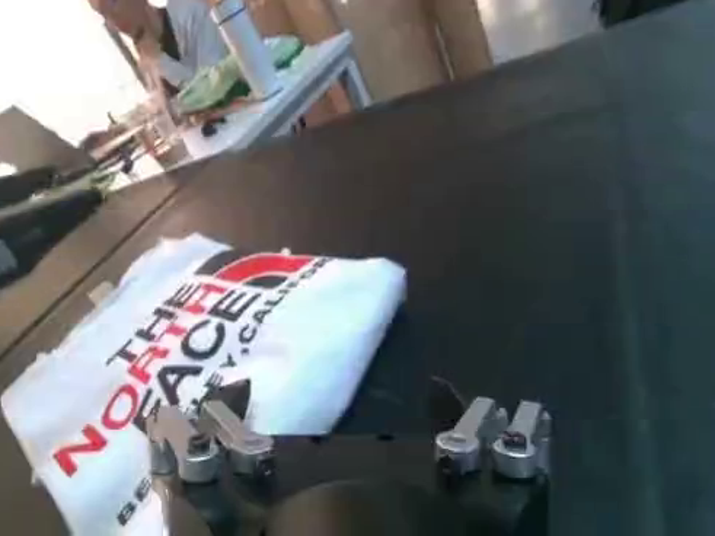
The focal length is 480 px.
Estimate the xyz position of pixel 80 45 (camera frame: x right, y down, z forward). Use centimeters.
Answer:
(-244.4, -196.2, 399.7)

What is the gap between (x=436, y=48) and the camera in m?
2.44

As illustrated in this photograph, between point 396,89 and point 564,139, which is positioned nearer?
point 564,139

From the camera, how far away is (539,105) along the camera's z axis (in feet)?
1.36

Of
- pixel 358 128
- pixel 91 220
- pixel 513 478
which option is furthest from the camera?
pixel 91 220

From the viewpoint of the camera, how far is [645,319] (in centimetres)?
21.2

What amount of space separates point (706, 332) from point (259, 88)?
926 mm

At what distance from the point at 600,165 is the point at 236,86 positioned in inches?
35.24

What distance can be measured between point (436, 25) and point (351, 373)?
8.065 feet

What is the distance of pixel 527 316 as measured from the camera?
240 mm

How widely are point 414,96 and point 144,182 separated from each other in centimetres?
56.0

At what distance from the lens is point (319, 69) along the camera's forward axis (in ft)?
3.44

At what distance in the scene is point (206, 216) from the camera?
0.58 meters

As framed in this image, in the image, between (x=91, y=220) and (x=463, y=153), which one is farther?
(x=91, y=220)

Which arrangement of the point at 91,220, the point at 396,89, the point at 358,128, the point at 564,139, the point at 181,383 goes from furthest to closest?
the point at 396,89
the point at 91,220
the point at 358,128
the point at 564,139
the point at 181,383

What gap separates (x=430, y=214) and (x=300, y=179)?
217 mm

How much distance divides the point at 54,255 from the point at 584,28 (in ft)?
11.21

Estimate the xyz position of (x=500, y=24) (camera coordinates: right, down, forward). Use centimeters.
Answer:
(89.5, -153.8, 308.4)

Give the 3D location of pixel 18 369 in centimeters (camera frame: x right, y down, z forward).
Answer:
(-34.7, 10.3, 45.4)

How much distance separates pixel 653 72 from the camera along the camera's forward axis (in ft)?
1.23

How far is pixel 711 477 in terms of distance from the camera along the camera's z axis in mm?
158

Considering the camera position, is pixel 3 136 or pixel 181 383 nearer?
pixel 181 383

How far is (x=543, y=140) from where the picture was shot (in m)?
0.37
